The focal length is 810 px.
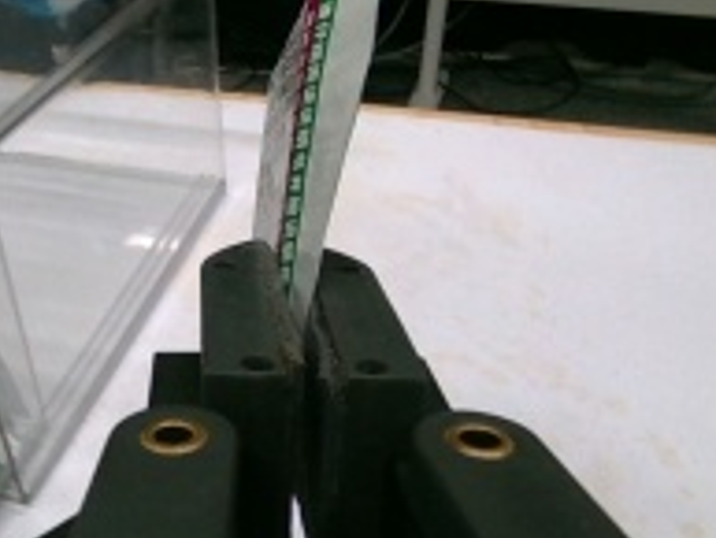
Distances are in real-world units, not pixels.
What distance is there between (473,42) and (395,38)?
0.246m

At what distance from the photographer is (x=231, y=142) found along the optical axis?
40.9 cm

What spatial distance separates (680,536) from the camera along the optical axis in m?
0.242

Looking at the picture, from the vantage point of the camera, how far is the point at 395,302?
314 millimetres

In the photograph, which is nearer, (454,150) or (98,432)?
(98,432)

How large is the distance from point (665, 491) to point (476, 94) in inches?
69.34

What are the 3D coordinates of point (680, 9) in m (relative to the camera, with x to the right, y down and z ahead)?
(0.609, -0.501, 1.694)

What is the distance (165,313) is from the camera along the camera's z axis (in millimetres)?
301

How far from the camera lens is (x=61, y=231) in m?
0.226

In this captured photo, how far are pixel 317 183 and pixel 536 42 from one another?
2.200 meters

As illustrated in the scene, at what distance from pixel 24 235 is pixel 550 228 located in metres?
0.229

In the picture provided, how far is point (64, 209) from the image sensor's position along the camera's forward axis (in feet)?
0.740

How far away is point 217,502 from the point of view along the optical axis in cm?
6.2

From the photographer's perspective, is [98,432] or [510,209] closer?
[98,432]

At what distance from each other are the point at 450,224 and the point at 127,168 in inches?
5.89

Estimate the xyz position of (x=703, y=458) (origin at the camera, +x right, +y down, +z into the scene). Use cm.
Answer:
(10.3, 5.8, 26.5)

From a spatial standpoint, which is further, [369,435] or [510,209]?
[510,209]

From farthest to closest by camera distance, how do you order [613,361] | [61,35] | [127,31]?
[61,35], [613,361], [127,31]

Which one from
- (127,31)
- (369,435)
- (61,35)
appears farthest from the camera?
(61,35)

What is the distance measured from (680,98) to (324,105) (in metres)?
2.029

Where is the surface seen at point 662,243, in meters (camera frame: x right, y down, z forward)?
(0.121, -0.010, 0.354)

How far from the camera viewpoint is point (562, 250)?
34.7 cm

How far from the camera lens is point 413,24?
2003 millimetres
